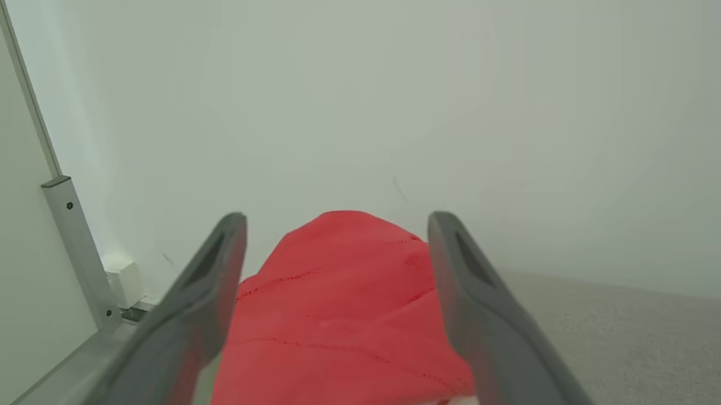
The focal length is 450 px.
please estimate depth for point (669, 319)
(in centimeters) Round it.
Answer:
35 centimeters.
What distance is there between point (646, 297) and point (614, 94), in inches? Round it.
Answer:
8 inches.
